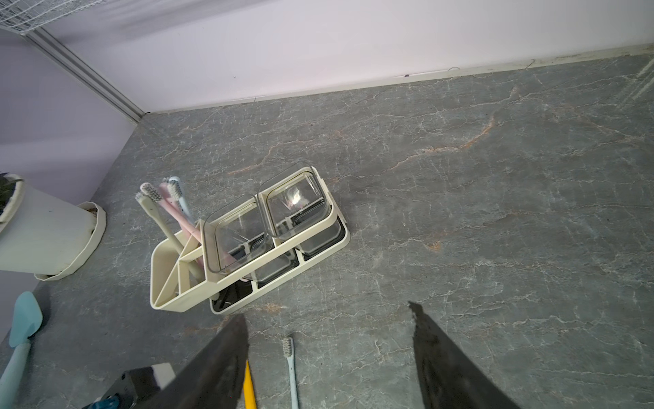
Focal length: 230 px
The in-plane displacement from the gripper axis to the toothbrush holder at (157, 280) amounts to 8.1 inches left and 4.5 inches down.
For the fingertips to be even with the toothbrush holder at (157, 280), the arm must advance 5.5 inches.
